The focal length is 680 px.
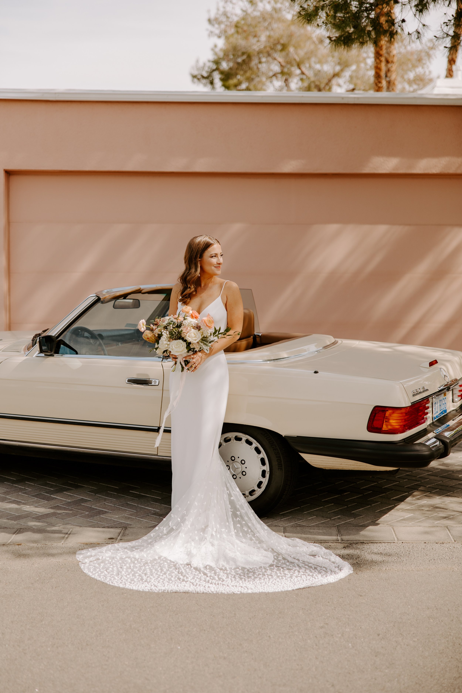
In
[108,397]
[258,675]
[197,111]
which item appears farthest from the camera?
[197,111]

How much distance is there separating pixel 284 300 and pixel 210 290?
4576 mm

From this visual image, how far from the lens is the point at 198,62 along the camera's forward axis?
30.7 m

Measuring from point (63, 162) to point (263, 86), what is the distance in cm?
2361

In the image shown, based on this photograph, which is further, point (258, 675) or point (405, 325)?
point (405, 325)

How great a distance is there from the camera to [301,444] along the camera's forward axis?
4.29 m

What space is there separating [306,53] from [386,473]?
27099 millimetres

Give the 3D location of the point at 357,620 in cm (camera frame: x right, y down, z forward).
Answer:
(59, 128, 317)

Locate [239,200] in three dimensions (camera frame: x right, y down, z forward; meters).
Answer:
(0.12, -1.90, 8.77)

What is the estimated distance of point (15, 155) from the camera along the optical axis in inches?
339

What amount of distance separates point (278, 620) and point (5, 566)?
62.9 inches

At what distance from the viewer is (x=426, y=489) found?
17.1 ft

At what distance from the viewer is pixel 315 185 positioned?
8.77m

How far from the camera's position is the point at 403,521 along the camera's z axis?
14.8ft

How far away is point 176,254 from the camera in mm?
8836

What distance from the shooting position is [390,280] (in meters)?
8.87

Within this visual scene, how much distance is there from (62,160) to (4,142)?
29.7 inches

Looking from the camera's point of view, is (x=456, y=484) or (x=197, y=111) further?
(x=197, y=111)

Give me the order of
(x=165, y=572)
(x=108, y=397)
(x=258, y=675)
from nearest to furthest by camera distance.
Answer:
(x=258, y=675) < (x=165, y=572) < (x=108, y=397)

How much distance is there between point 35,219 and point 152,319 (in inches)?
174

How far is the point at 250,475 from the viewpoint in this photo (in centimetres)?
447

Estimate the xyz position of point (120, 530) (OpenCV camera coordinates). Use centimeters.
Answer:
(-71, 118, 433)

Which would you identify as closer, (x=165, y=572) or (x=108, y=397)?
(x=165, y=572)
